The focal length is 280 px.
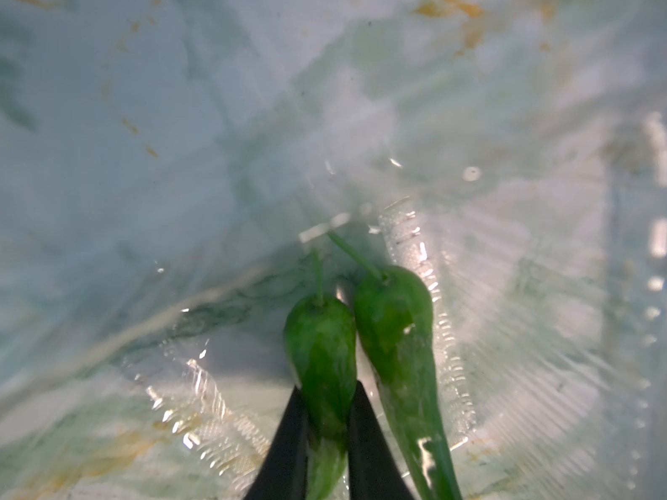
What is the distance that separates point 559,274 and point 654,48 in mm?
74

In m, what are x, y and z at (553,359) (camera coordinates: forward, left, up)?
(0.136, -0.100, -0.047)

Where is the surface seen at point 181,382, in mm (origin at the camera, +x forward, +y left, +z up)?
(90, 49, -39)

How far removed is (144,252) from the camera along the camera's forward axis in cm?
7.3

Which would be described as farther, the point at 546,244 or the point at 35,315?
the point at 546,244

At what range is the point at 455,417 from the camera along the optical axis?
133mm

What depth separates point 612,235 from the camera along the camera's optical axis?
0.379 ft

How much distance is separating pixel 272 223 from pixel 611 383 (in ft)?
0.636

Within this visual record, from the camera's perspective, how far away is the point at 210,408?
97mm

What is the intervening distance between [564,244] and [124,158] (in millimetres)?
145

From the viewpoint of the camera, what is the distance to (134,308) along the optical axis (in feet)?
0.254

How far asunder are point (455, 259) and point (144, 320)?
0.099 meters

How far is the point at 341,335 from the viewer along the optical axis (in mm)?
81

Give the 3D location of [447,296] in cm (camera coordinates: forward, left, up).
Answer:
(10.5, -4.1, -1.5)

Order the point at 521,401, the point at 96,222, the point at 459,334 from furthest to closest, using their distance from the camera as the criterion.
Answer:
the point at 521,401
the point at 459,334
the point at 96,222

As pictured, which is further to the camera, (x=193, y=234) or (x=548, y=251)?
(x=548, y=251)

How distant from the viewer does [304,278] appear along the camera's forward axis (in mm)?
87

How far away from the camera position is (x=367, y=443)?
7.0 centimetres

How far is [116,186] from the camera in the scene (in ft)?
0.214

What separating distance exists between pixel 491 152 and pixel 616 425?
19.3cm

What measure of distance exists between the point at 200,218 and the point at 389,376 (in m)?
0.069

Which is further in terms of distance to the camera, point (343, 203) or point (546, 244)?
point (546, 244)

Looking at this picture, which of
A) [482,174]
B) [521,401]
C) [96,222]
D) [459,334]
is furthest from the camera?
[521,401]
